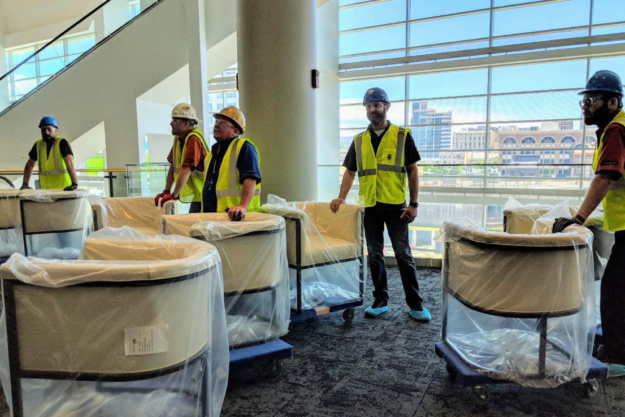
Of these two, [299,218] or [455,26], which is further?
[455,26]

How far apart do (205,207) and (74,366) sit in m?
1.44

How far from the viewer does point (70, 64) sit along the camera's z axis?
6.94 meters

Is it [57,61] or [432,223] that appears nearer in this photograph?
[432,223]

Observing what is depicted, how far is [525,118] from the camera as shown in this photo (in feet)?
31.2

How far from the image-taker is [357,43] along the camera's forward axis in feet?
34.4

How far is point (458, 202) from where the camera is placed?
3.94 metres

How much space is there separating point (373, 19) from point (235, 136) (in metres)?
9.14

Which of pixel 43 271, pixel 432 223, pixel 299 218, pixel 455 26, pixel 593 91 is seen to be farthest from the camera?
pixel 455 26

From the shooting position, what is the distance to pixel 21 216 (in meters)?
3.45

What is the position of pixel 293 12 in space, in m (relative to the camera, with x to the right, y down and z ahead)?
(-0.16, -1.61, 3.47)

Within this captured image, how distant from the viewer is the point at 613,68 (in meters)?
8.44

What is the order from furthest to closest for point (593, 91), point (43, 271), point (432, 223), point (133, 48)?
1. point (133, 48)
2. point (432, 223)
3. point (593, 91)
4. point (43, 271)

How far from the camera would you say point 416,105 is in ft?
33.9

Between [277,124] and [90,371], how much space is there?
8.71 feet

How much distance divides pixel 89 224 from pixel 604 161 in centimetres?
384

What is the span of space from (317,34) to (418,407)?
941 centimetres

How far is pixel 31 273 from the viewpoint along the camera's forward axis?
1155 millimetres

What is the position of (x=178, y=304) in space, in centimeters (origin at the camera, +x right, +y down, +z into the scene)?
(-39, 28, 123)

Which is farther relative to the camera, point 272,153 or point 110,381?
point 272,153

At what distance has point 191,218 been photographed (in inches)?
85.6

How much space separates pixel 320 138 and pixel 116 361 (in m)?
9.82

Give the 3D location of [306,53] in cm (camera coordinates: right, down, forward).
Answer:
(-5, -131, 357)
